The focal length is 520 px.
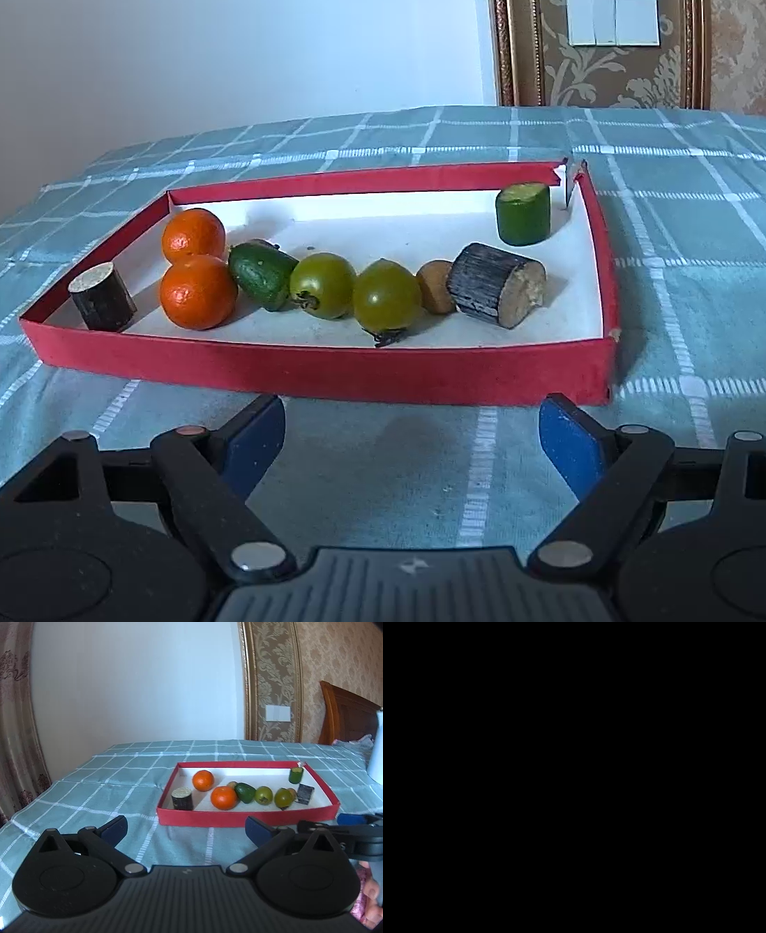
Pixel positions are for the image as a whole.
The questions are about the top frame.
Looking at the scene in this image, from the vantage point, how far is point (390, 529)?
0.168m

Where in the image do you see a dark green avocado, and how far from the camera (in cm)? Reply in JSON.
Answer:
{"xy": [259, 274], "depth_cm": 27.0}

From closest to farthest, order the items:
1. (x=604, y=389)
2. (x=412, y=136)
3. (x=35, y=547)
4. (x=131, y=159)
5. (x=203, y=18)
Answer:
(x=35, y=547) → (x=604, y=389) → (x=412, y=136) → (x=131, y=159) → (x=203, y=18)

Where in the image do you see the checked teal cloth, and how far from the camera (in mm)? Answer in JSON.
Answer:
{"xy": [731, 260], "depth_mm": 265}

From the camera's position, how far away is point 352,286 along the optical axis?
26.1 cm

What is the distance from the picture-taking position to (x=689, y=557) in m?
0.051

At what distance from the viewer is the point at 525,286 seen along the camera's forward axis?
0.773ft

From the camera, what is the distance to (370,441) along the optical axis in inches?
8.02

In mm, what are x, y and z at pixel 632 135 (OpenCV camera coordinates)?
(254, -178, 466)

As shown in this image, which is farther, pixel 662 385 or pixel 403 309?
pixel 403 309

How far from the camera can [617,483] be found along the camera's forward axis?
0.072m

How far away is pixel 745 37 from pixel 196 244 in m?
1.075

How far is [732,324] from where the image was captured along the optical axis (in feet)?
0.720

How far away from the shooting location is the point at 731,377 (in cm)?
19.2

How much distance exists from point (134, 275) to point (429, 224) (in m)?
0.214

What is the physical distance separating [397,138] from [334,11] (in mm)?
425

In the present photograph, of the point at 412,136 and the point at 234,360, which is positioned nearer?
the point at 234,360

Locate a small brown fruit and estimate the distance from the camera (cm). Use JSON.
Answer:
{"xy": [437, 286], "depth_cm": 25.1}

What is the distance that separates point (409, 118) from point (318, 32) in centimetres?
35.9

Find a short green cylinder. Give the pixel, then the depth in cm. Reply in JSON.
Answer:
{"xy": [523, 212], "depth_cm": 28.8}

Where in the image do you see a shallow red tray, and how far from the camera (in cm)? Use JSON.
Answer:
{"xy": [319, 371], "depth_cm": 21.0}

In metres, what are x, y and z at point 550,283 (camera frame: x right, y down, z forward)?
(0.089, -0.014, 0.269)
